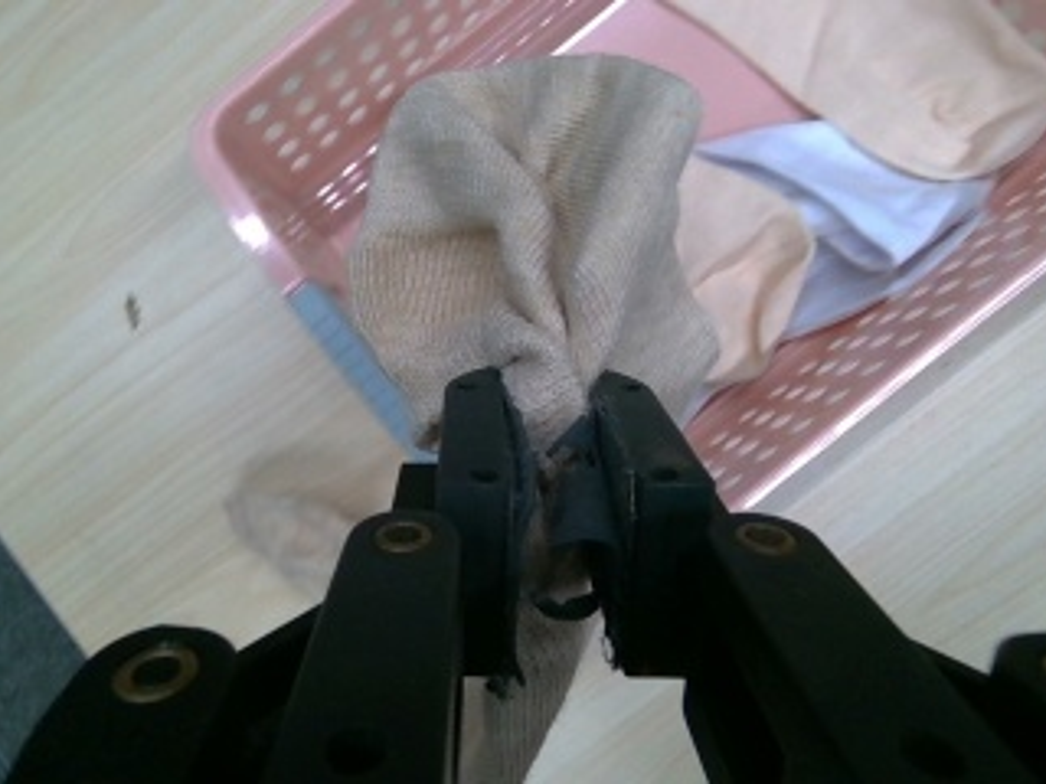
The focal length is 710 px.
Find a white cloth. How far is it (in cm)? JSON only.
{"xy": [890, 220], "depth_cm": 26.1}
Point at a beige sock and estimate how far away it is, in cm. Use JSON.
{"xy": [920, 73], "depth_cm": 29.4}
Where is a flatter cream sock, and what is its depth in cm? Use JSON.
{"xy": [518, 276], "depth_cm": 10.8}
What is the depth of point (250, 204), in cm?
22.7
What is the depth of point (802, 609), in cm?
6.2
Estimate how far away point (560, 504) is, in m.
0.091
